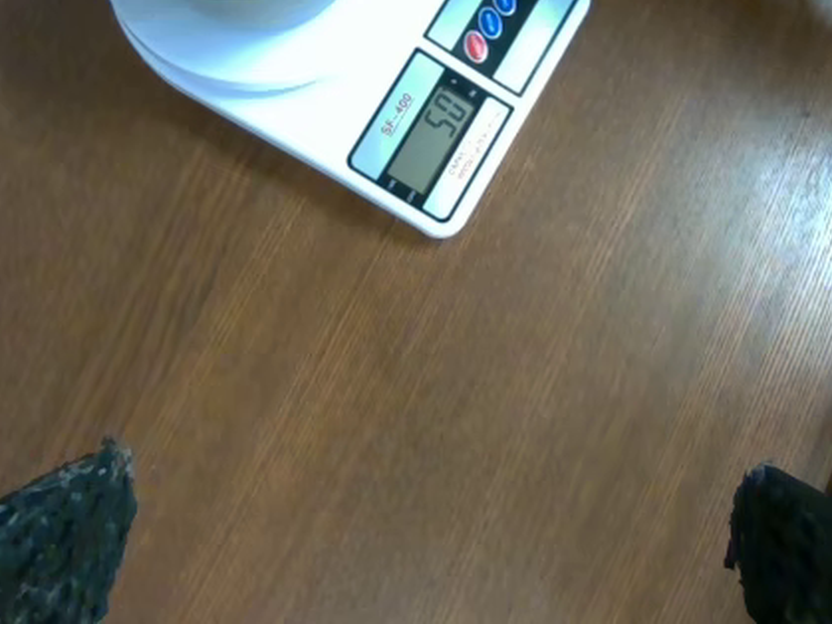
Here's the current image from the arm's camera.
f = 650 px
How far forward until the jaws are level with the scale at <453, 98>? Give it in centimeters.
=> 24.3
